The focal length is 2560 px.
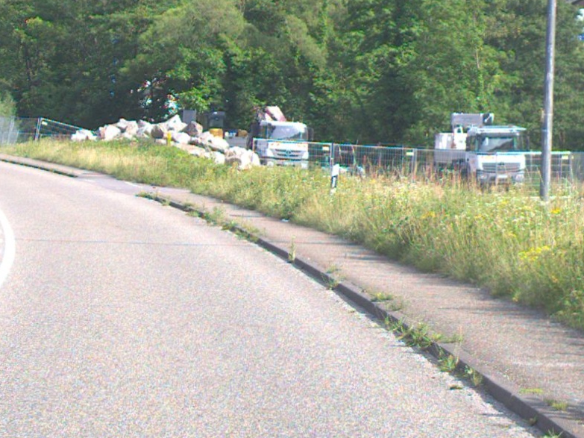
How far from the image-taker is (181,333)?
20846mm

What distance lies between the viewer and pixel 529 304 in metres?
23.3

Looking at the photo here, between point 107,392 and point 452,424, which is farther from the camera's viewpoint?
point 107,392

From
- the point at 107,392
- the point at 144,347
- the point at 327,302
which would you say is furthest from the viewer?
the point at 327,302

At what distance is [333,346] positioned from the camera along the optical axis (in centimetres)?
1977

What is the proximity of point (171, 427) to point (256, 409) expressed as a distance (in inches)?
48.2

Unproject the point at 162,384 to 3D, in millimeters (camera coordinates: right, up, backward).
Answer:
(-839, -1068, -16568)

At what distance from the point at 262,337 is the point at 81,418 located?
617cm

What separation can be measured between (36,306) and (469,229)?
7.39 m

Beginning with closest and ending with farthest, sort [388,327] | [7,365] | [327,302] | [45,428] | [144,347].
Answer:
[45,428], [7,365], [144,347], [388,327], [327,302]

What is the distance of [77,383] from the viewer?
16.6 m

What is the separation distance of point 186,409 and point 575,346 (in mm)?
4665

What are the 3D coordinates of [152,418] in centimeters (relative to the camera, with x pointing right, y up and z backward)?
(-79, -112, -1451)

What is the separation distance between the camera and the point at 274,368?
1781 cm

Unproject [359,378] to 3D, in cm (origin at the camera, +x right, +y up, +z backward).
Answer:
(45, -106, -1712)

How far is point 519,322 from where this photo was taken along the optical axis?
69.6 ft

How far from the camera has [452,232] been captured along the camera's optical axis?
101 ft

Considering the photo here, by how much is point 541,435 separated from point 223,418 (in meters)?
1.89

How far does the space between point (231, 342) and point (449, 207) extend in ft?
43.6

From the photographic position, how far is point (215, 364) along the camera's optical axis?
712 inches

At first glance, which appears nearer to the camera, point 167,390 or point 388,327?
point 167,390

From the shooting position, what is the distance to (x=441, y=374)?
1759 cm
